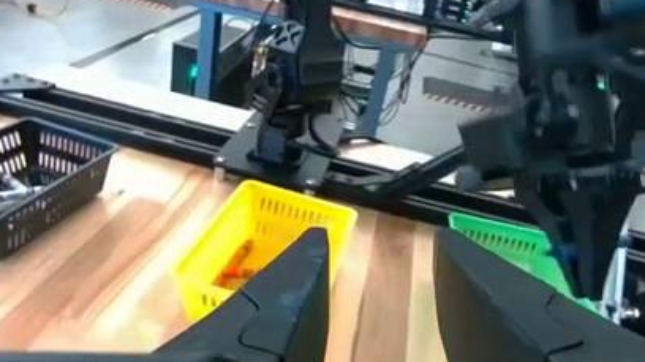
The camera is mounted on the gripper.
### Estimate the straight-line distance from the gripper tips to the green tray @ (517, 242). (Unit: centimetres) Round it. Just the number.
44

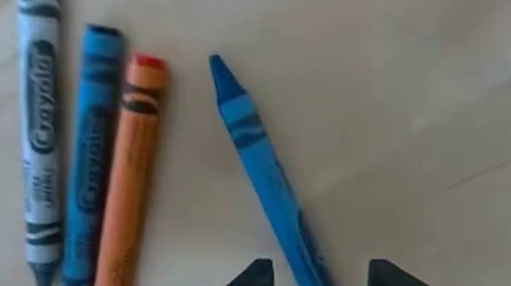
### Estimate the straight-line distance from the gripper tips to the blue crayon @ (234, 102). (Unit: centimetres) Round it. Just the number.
5

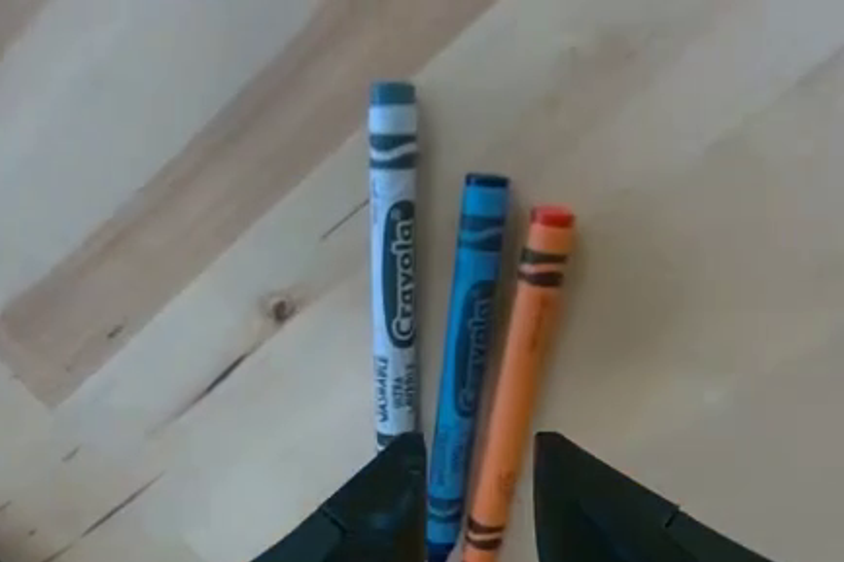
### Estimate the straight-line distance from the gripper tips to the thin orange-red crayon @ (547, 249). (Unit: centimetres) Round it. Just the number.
4

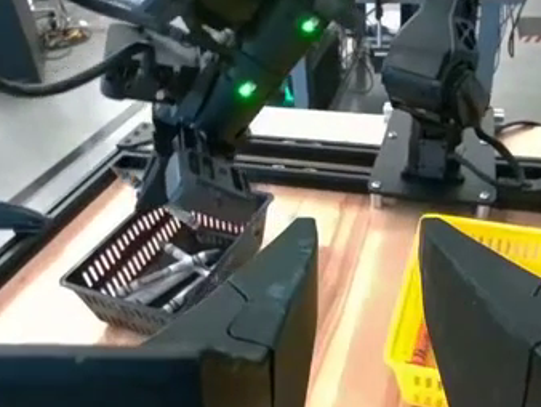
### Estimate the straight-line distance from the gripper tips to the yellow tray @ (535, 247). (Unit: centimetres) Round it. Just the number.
34

